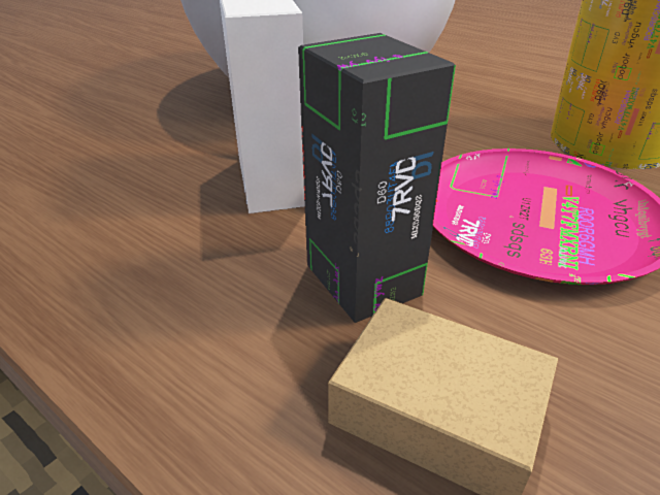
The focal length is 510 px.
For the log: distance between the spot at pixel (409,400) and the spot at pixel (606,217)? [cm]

19.9

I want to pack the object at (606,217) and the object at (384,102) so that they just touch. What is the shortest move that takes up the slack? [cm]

3.0

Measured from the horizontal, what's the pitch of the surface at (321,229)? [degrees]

90

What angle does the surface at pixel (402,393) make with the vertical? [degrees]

90

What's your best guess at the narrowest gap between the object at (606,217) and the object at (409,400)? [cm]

6.0

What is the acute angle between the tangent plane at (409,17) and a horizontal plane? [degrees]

80

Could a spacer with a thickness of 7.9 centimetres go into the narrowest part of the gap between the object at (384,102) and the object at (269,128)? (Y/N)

N.

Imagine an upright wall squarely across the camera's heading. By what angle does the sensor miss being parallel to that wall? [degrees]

37

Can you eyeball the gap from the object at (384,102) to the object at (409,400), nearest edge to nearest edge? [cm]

1.3

